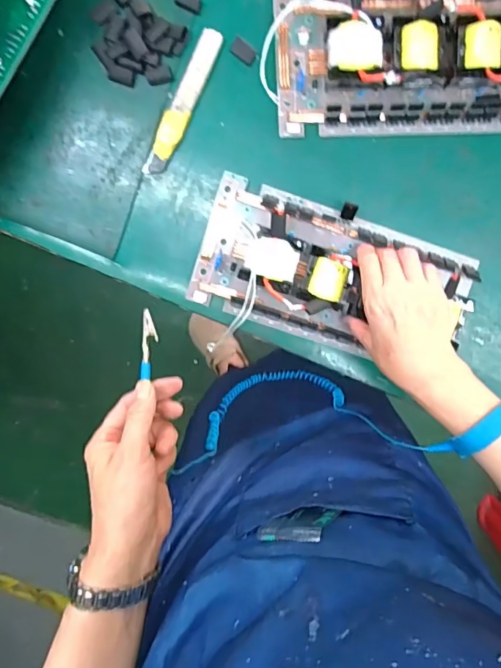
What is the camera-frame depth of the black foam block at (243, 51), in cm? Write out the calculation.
Edge pixels: (232, 42), (255, 61)
Actual size across the line of sight ~ 2.9 cm
Apparent size = sqrt((255 - 232)**2 + (61 - 42)**2) = 30 px
Focal length ~ 470 px
Distance from the camera = focal length * actual size / apparent size = 470 * 2.9 / 30 = 45.4 cm
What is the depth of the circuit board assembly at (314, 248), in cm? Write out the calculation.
Edge pixels: (204, 231), (472, 311)
Actual size across the line of sight ~ 28.9 cm
Apparent size = sqrt((472 - 204)**2 + (311 - 231)**2) = 280 px
Distance from the camera = focal length * actual size / apparent size = 470 * 28.9 / 280 = 48.5 cm
